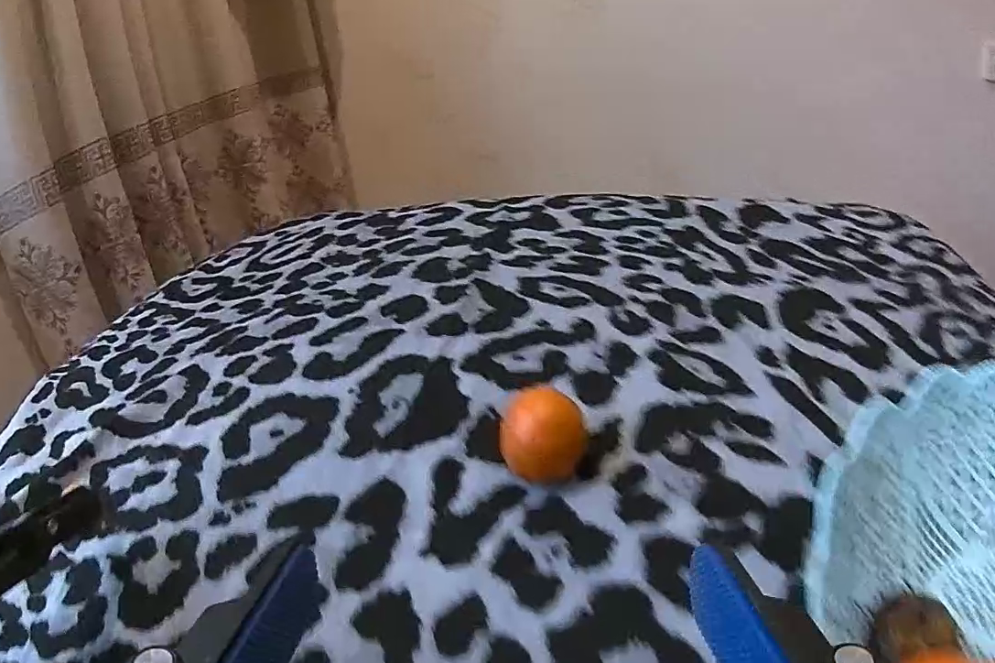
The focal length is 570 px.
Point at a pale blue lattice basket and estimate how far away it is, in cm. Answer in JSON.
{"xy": [954, 465], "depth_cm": 17.7}
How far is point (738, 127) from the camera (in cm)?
96.1
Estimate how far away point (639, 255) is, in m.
0.396
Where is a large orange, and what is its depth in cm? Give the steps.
Location: (542, 429)
Edge pixels: (543, 386), (543, 482)
Apparent size = 482 − 386 = 96 px
Physical size ≈ 4.0 cm
Depth = focal length × physical size / apparent size = 570 × 4.0 / 96 = 23.8 cm
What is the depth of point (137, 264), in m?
0.648
